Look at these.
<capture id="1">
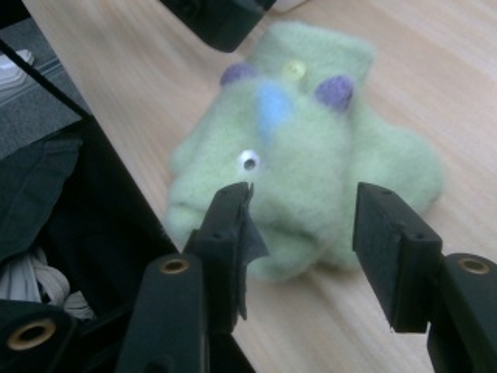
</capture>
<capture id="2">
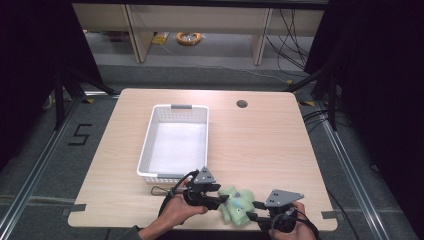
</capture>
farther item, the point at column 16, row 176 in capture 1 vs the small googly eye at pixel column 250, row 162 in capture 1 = point at column 16, row 176 in capture 1
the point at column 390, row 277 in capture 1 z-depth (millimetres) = 73
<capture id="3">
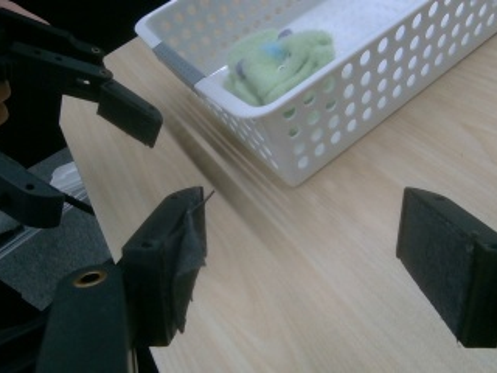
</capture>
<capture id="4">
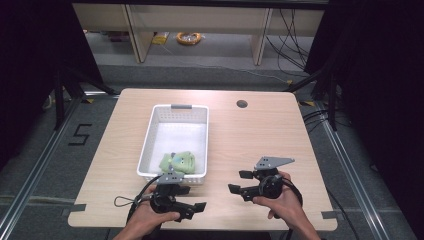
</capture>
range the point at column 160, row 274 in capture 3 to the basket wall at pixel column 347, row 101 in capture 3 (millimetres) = 184
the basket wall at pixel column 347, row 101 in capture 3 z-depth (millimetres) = 215
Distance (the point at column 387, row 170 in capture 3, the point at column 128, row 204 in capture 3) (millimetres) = 212
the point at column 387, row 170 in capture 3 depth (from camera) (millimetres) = 229
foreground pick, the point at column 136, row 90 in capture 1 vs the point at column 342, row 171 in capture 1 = point at column 342, row 171 in capture 1
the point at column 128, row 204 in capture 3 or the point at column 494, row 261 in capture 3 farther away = point at column 128, row 204 in capture 3
